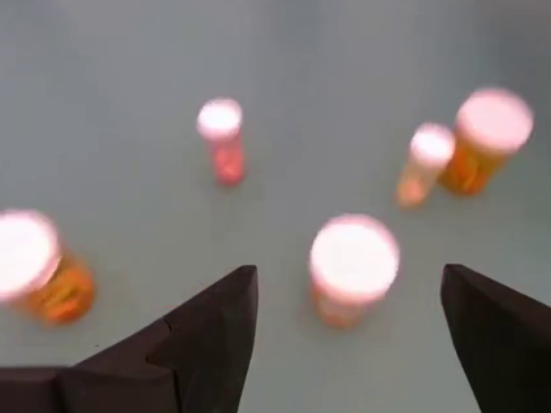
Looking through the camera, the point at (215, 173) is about 0.310 m away.
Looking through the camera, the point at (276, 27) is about 0.394 m away.
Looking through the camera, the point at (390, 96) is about 0.352 m away.
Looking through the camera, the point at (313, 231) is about 0.290 m away.
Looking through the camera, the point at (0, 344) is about 0.257 m away.
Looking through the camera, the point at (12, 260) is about 0.214 m away.
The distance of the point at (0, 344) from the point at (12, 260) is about 0.077 m.
